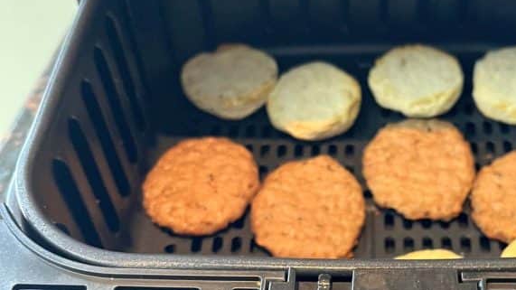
object width the biscuit half seen at 229,80: 64 mm
the biscuit half seen at 229,80 z distance from camera: 699 mm
